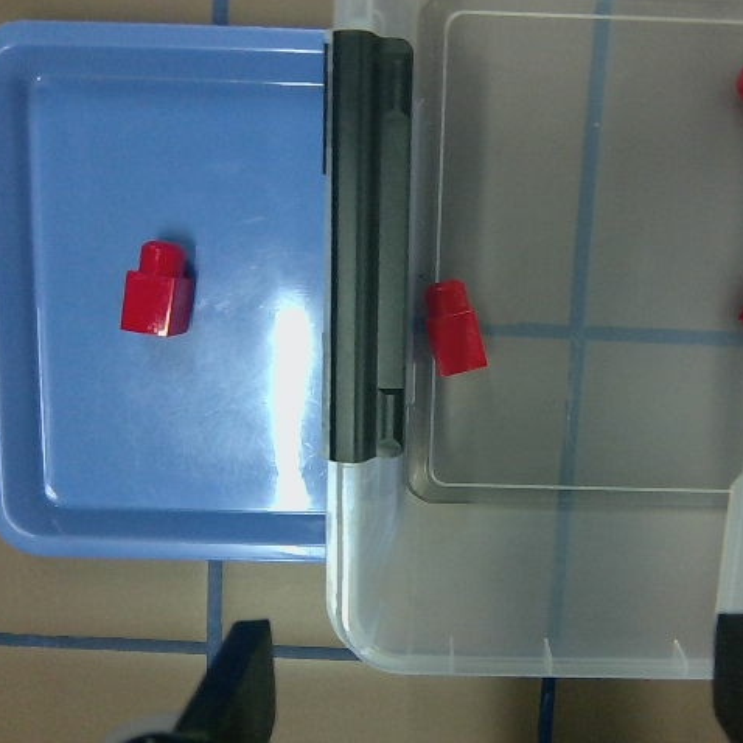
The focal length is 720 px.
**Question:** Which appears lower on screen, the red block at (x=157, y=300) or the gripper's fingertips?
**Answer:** the gripper's fingertips

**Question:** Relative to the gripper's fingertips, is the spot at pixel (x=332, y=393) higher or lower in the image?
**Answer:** higher

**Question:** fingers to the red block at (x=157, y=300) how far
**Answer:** about 34.7cm

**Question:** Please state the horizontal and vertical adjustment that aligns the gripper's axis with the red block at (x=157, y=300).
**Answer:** left 18.3cm, then up 6.9cm

